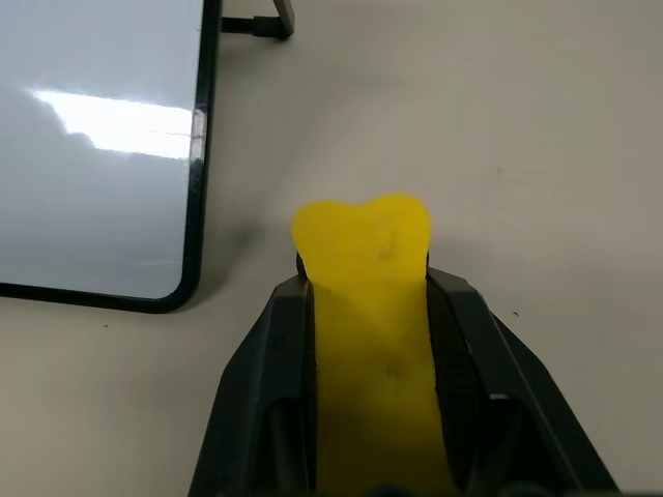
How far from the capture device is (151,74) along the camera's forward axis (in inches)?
4.73

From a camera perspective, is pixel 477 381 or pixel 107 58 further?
pixel 107 58

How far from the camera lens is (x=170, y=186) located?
121mm

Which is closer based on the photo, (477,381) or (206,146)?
(477,381)

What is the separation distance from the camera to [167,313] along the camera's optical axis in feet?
0.41

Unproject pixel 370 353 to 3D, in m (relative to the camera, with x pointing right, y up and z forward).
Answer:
(0.009, -0.022, 0.084)

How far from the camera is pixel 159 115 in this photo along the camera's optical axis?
12.0 centimetres

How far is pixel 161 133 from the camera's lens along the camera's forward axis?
0.12 metres

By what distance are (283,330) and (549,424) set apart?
0.04 meters

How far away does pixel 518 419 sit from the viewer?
2.44 inches

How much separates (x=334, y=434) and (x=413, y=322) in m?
0.03

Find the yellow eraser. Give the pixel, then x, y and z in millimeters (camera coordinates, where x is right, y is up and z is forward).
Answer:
(365,260), at (9, -3, 92)

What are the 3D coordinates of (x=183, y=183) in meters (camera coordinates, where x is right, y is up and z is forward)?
(-0.042, 0.019, 0.121)

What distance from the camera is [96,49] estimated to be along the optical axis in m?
0.12

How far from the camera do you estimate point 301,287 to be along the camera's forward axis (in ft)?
0.28

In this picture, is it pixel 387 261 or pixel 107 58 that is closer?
pixel 387 261
